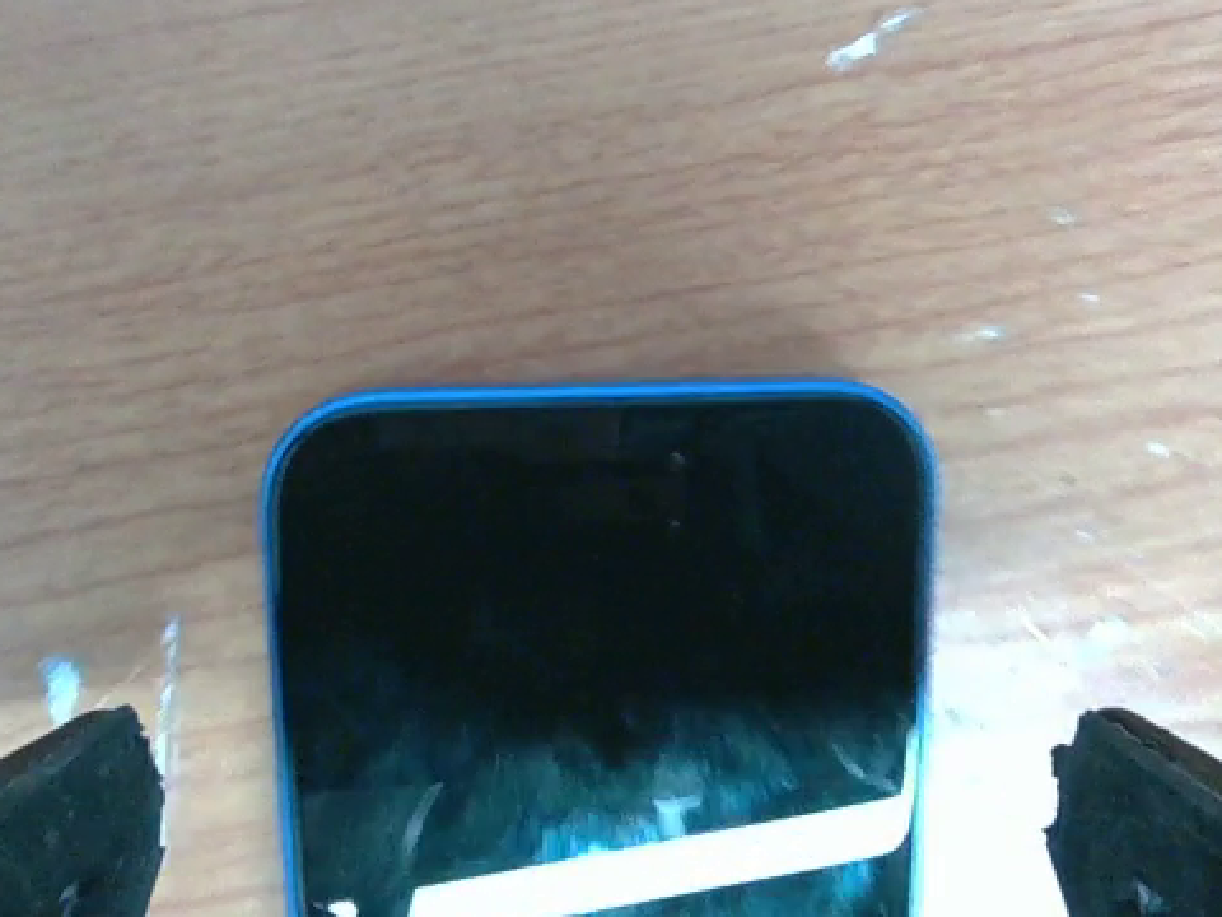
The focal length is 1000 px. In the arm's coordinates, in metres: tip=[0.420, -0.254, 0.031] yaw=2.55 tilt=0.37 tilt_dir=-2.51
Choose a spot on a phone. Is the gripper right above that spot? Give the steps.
Phone: at (594, 663)
Going straight down, the gripper lands at: (583, 705)
Gap right in the image ≈ 0.002 m
Gap up in the image ≈ 0.005 m
Image right, in the arm's axes = (cos(yaw), sin(yaw)) = (cos(2.55), sin(2.55)) = (-0.830, 0.558)
Image up, in the arm's axes = (-sin(yaw), cos(yaw)) = (-0.558, -0.830)
Move = gap right × image right + gap up × image up = 0.002 × (-0.830, 0.558) + 0.005 × (-0.558, -0.830) = (-0.004, -0.003) m
New position = tip + move = (0.420, -0.254) + (-0.004, -0.003) = (0.416, -0.257) m
Length of the move = √((-0.004)² + (-0.003)²) = 0.005 m
Lined up (within 0.02 m)? 0.005 < 0.02, so yes
